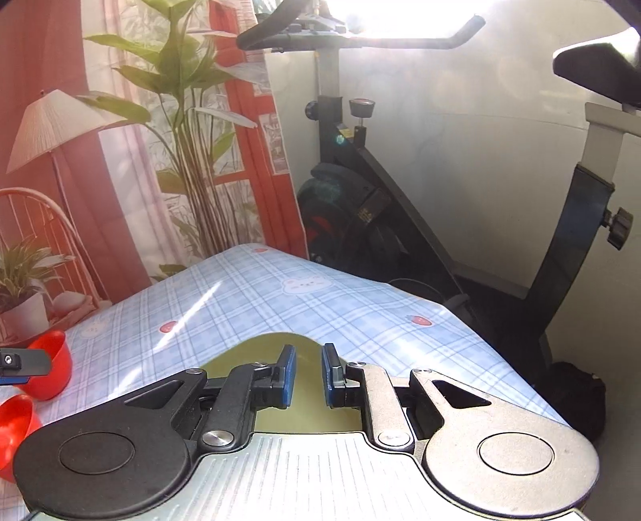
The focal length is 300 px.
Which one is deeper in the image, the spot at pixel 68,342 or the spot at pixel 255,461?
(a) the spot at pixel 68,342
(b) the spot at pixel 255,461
a
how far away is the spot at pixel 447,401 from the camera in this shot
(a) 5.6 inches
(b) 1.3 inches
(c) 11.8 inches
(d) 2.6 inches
d
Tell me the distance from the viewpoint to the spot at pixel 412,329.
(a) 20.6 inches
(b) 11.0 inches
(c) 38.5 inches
b
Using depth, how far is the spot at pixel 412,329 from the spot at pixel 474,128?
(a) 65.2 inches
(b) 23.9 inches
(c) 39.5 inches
b
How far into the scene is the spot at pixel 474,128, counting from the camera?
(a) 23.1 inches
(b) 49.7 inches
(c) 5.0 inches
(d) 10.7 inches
a
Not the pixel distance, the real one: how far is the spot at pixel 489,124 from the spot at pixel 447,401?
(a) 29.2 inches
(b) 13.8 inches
a
